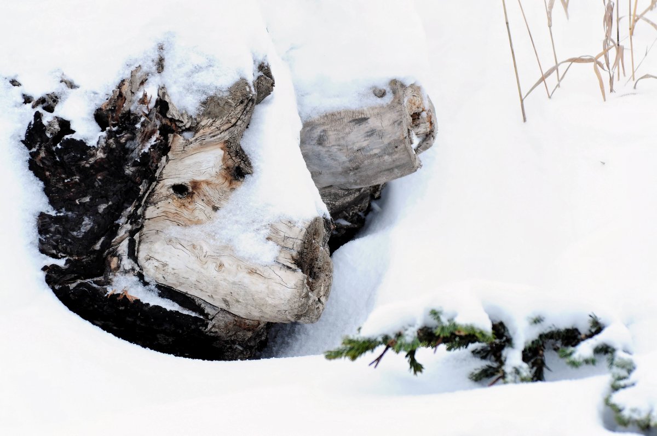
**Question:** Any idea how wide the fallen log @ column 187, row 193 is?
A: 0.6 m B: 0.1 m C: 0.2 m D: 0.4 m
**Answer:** A

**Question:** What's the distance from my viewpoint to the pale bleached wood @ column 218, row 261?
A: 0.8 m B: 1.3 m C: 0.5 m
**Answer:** B

